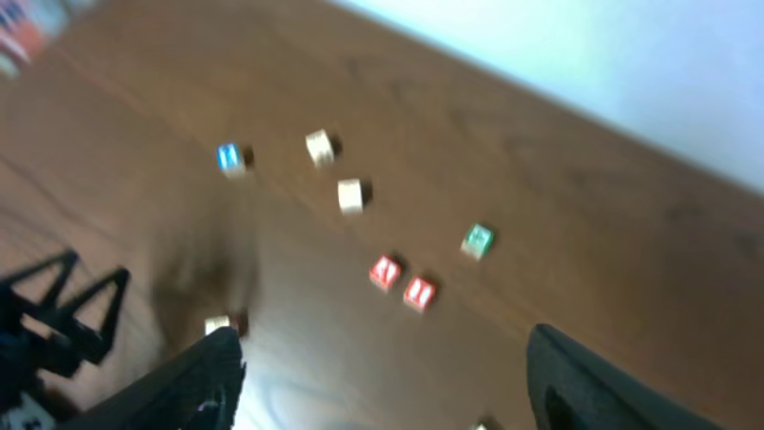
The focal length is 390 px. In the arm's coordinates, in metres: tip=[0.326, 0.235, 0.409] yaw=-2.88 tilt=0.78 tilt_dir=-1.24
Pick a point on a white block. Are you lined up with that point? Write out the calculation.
White block: pixel (349, 186)
Spot straight below the gripper: (400, 353)
Offset right in the image ≈ -0.068 m
Offset up in the image ≈ 0.216 m
Image right, in the arm's axes = (cos(yaw), sin(yaw)) = (cos(-2.88), sin(-2.88)) = (-0.966, -0.259)
Image up, in the arm's axes = (-sin(yaw), cos(yaw)) = (0.259, -0.966)
Move = offset right · image right + offset up · image up = -0.068 · (-0.966, -0.259) + 0.216 · (0.259, -0.966) = (0.122, -0.191) m
New position = tip + move = (0.326, 0.235) + (0.122, -0.191) = (0.448, 0.044) m
Length of the move = √(0.122² + (-0.191)²) = 0.227 m
Lined up (within 0.02 m)? 0.227 ≥ 0.02, so no
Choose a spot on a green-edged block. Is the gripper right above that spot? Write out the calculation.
Green-edged block: pixel (479, 239)
Spot straight below the gripper: (400, 353)
Offset right in the image ≈ 0.104 m
Offset up in the image ≈ 0.141 m
Image right, in the arm's axes = (cos(yaw), sin(yaw)) = (cos(-2.88), sin(-2.88)) = (-0.966, -0.259)
Image up, in the arm's axes = (-sin(yaw), cos(yaw)) = (0.259, -0.966)
Move = offset right · image right + offset up · image up = 0.104 · (-0.966, -0.259) + 0.141 · (0.259, -0.966) = (-0.064, -0.163) m
New position = tip + move = (0.326, 0.235) + (-0.064, -0.163) = (0.262, 0.072) m
Length of the move = √((-0.064)² + (-0.163)²) = 0.175 m
Lined up (within 0.02 m)? 0.175 ≥ 0.02, so no
